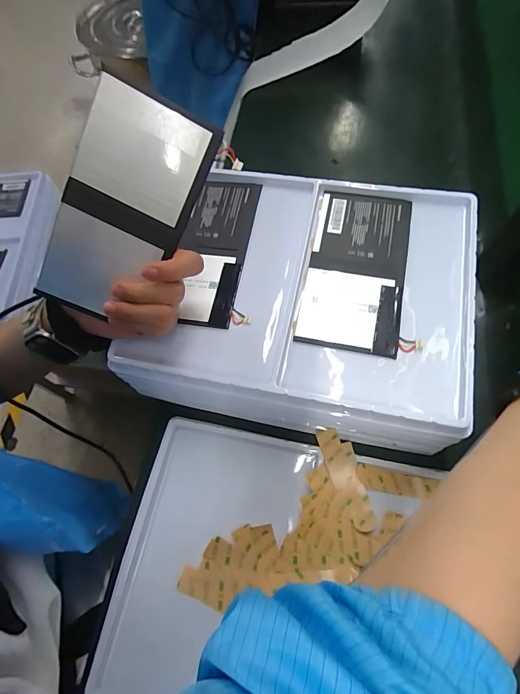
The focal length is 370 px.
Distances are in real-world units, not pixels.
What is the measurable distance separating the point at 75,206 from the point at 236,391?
7.66 inches

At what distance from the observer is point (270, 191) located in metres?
0.406

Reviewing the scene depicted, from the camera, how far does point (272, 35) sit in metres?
0.734

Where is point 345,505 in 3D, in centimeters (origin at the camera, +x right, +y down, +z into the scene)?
(8.0, 14.8, 34.4)

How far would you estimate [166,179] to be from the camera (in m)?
0.282

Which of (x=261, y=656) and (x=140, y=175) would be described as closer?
(x=261, y=656)

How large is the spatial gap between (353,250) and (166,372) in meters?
0.215

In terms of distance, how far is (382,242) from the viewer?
364 millimetres

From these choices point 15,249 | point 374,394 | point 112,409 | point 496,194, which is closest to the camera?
point 374,394

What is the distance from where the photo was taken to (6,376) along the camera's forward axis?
40.2cm

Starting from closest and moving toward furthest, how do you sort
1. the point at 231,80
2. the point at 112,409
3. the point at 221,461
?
the point at 221,461 < the point at 231,80 < the point at 112,409

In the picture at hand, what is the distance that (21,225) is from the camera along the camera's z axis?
0.678 meters

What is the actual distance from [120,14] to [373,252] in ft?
5.192

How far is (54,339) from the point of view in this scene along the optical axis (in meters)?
0.347

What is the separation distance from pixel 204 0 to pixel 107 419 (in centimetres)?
99.5

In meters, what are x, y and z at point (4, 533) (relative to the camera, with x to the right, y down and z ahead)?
(-0.156, 0.113, 0.224)

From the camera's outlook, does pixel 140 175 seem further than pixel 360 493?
No

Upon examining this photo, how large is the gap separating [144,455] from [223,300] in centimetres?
85.6

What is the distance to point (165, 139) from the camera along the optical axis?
0.273 meters

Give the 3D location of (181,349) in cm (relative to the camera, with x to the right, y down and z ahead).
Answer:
(-7.3, 0.2, 34.2)

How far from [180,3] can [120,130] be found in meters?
0.637

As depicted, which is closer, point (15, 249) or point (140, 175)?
point (140, 175)

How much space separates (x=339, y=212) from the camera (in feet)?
1.245
